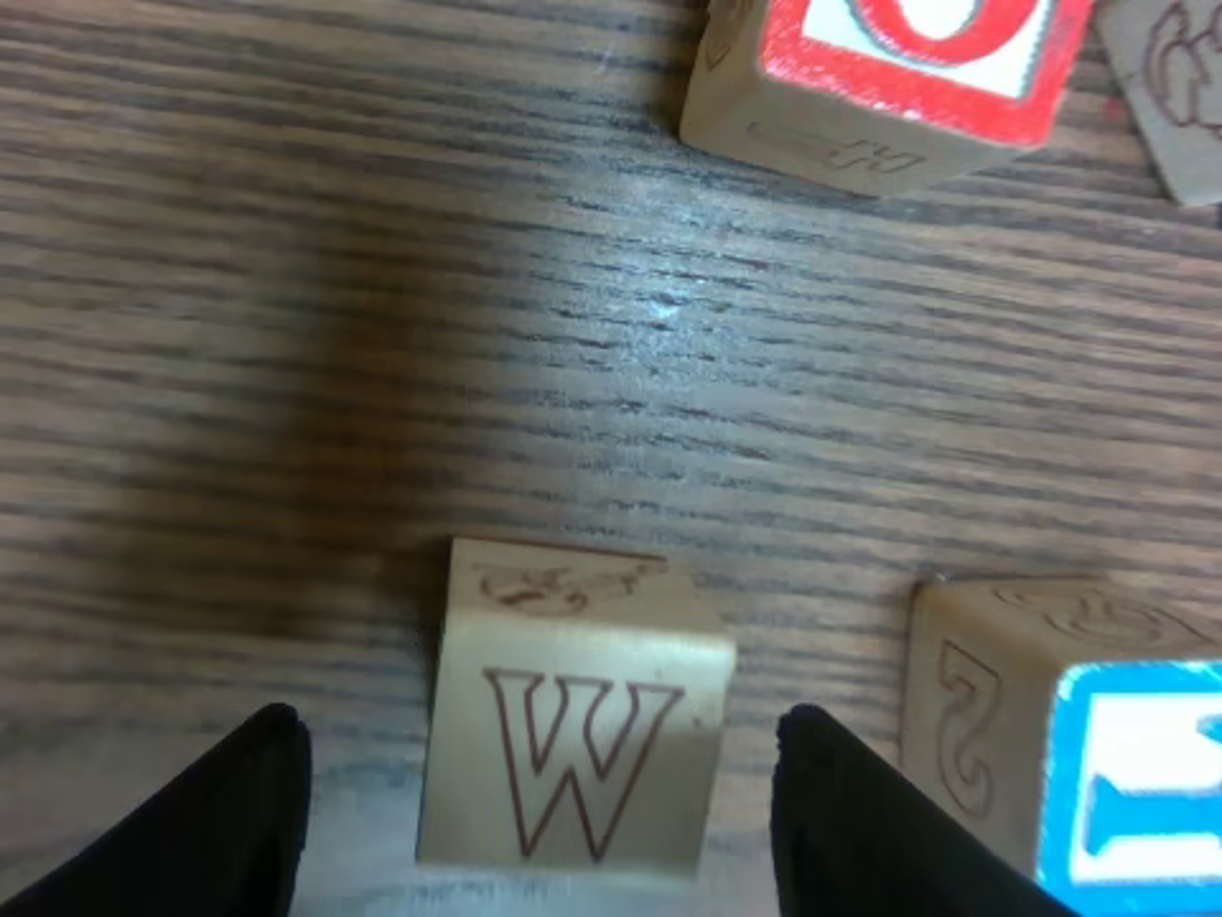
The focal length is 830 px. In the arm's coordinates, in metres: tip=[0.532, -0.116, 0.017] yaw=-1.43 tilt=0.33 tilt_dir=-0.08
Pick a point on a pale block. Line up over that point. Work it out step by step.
Pale block: pixel (586, 666)
Where the gripper would land: (522, 753)
Error right in the picture ≈ 0.006 m
Error up in the picture ≈ 0.014 m
Picture right, in the arm's axes = (cos(yaw), sin(yaw)) = (cos(-1.43), sin(-1.43)) = (0.140, -0.990)
Picture up, in the arm's axes = (-sin(yaw), cos(yaw)) = (0.990, 0.140)
Move = error right * picture right + error up * picture up = 0.006 * (0.140, -0.990) + 0.014 * (0.990, 0.140) = (0.015, -0.004) m
New position = tip + move = (0.532, -0.116) + (0.015, -0.004) = (0.547, -0.120) m
Distance to move = sqrt(0.015^2 + (-0.004)^2) = 0.016 m
Already lined up (within 0.02 m)? 0.016 < 0.02, so yes
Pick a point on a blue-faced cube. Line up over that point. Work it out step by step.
Blue-faced cube: pixel (1113, 724)
Where the gripper would land: (522, 753)
Error right in the picture ≈ 0.063 m
Error up in the picture ≈ 0.006 m
Picture right, in the arm's axes = (cos(yaw), sin(yaw)) = (cos(-1.43), sin(-1.43)) = (0.140, -0.990)
Picture up, in the arm's axes = (-sin(yaw), cos(yaw)) = (0.990, 0.140)
Move = error right * picture right + error up * picture up = 0.063 * (0.140, -0.990) + 0.006 * (0.990, 0.140) = (0.015, -0.062) m
New position = tip + move = (0.532, -0.116) + (0.015, -0.062) = (0.547, -0.178) m
Distance to move = sqrt(0.015^2 + (-0.062)^2) = 0.064 m
Already lined up (within 0.02 m)? 0.064 >= 0.02, so no
